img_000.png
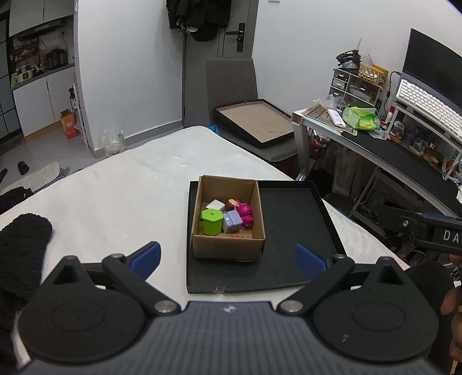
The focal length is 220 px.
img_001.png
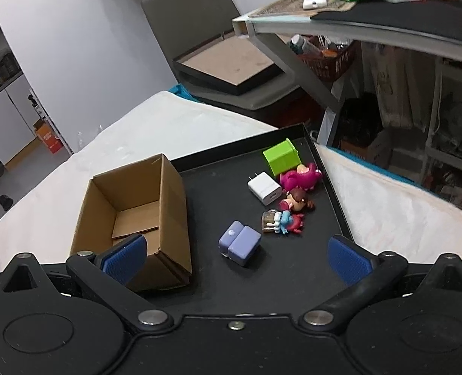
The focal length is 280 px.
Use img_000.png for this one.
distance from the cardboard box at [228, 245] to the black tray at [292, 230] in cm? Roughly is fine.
23cm
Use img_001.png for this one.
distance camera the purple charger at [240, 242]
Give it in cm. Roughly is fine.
36cm
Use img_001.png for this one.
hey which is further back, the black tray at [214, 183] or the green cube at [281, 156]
the black tray
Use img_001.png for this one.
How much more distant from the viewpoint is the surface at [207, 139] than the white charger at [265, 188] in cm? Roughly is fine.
18cm
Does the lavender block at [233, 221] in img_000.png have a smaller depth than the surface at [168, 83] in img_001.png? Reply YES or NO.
YES
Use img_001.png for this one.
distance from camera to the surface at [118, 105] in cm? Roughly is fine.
169cm
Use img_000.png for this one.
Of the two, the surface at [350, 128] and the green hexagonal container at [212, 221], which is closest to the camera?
the green hexagonal container at [212, 221]
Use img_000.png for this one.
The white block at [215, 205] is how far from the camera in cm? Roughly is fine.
58cm
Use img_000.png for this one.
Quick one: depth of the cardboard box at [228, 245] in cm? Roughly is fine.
44cm
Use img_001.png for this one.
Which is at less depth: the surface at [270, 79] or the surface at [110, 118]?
the surface at [270, 79]
